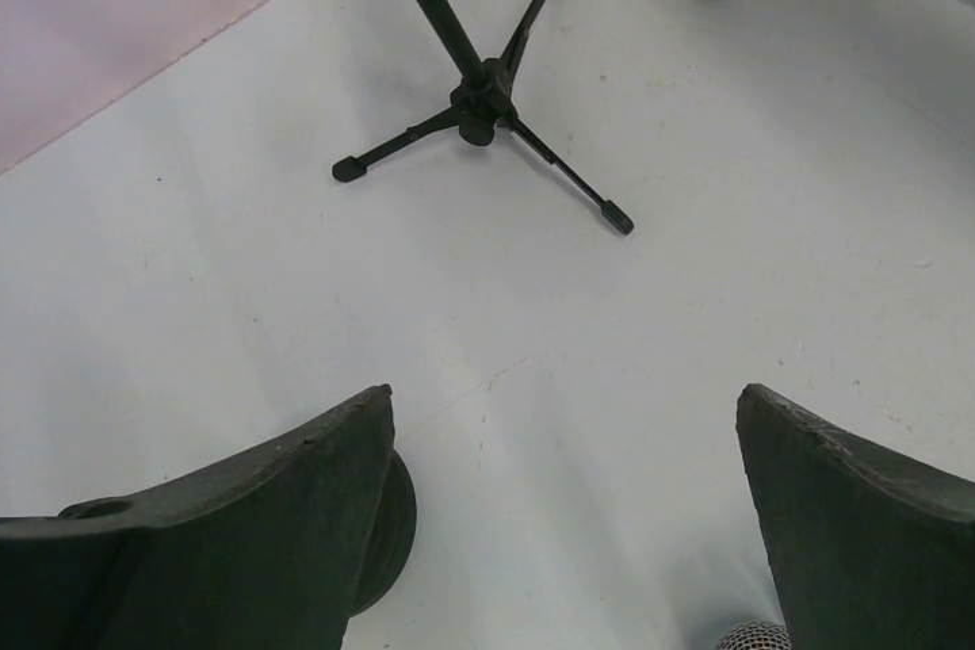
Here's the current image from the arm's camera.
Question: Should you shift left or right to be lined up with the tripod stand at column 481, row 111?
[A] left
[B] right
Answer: [A] left

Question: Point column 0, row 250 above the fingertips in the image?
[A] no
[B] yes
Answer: [B] yes

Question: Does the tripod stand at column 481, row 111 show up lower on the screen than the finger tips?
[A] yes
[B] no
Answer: [B] no

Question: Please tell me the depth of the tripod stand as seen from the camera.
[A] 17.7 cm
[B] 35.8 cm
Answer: [B] 35.8 cm

